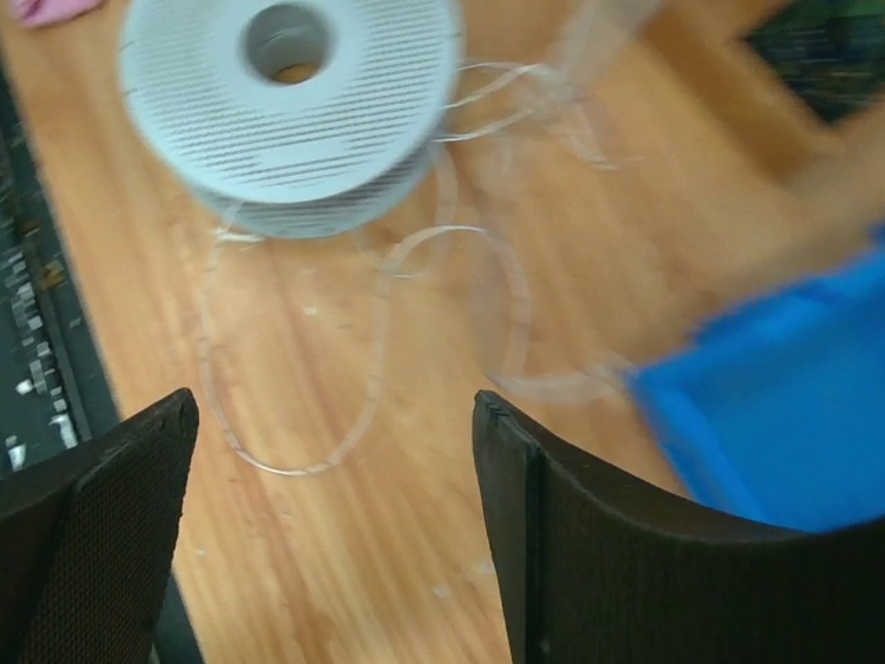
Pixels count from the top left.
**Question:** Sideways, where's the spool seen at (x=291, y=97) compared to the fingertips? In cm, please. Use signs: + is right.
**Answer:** -3.4

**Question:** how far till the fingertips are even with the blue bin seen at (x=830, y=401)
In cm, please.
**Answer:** 11.9

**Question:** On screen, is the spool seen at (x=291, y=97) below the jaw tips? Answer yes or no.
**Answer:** no

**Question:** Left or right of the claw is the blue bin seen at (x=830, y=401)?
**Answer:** right

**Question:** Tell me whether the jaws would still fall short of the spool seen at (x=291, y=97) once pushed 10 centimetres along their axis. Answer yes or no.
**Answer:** yes

